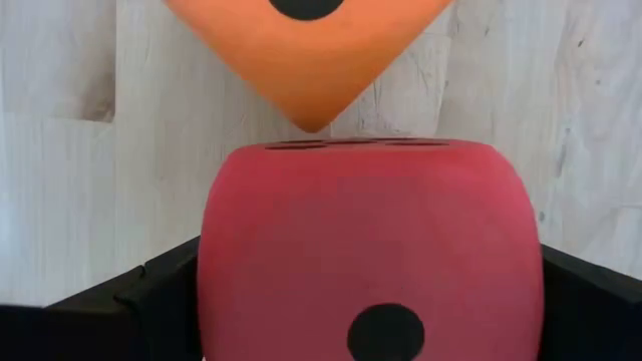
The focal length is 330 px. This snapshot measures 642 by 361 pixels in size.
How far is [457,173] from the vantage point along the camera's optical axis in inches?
2.62

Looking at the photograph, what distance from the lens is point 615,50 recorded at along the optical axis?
0.132 m

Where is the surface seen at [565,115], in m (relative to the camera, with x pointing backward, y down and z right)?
(-0.136, -0.028, 0.102)

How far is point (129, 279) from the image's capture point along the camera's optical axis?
0.221 feet

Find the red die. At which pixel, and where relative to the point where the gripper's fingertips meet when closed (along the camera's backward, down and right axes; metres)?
[367, 250], offset (0.043, -0.005, -0.002)

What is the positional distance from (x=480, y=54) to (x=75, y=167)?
0.169 meters

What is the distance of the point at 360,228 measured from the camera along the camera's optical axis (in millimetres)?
65

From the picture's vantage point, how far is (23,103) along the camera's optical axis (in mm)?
124

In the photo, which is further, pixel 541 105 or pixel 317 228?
pixel 541 105

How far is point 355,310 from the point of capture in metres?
0.067

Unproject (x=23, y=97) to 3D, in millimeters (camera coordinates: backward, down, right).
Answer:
(-123, -33, -115)

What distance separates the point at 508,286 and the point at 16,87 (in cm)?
17.5

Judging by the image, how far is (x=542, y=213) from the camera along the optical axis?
143 mm

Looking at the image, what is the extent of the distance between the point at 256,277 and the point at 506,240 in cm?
5.2

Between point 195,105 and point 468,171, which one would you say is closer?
point 468,171

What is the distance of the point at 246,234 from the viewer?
0.066m
